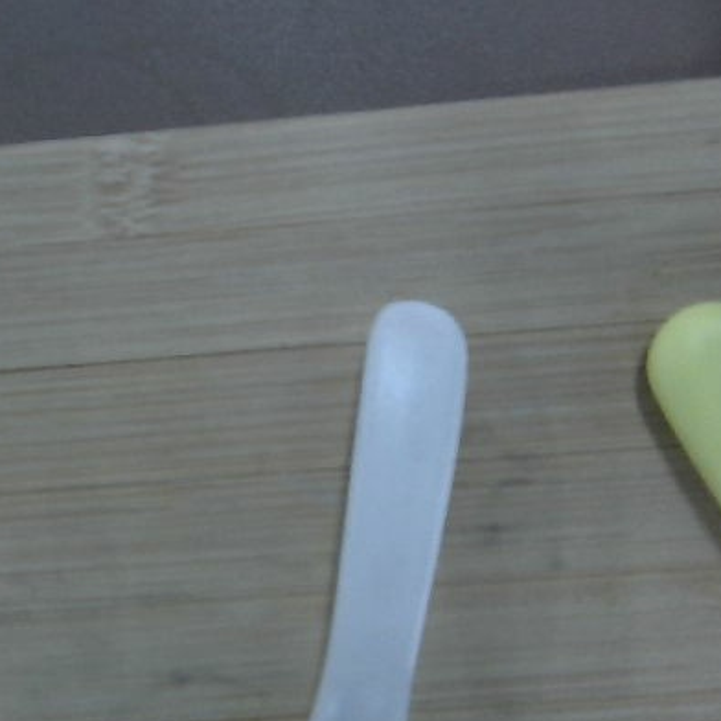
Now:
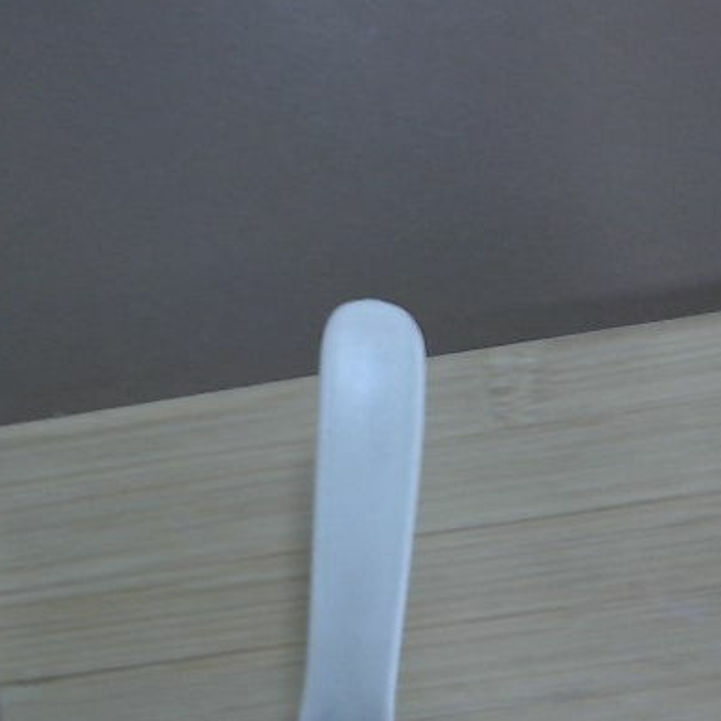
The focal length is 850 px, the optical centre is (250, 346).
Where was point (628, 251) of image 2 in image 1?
[316, 31]
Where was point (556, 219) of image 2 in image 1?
out of view
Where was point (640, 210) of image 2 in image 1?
out of view
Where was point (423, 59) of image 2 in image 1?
out of view
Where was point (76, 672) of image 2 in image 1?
out of view
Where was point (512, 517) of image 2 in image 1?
[108, 356]
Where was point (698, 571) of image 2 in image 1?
[344, 445]
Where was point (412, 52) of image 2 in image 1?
out of view
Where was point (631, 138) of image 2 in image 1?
out of view
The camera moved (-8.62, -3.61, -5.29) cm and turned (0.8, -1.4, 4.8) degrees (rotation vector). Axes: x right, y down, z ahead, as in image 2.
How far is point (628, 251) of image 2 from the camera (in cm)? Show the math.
In image 1: (316, 31)
Lens distortion: small
With the camera's turn undone = (316, 31) rotated by (-0.8, 1.4, -4.8) degrees = (310, 39)
Parallax in x = 310 - 628 = -318 px
Pixels from centre = 310 - 250 = 60 px
Depth = (focal length * move right - pixels from centre * move ahead) / parallax = (850 * (-8.62) - 60 * (-5.29)) / (-318) = (-7327 - (-317.4)) / (-318) = -7009.6 / (-318) = 22.0 cm
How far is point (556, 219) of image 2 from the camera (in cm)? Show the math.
In image 1: out of view, so can't triangulate
Estimated depth ≈ 22.3 cm
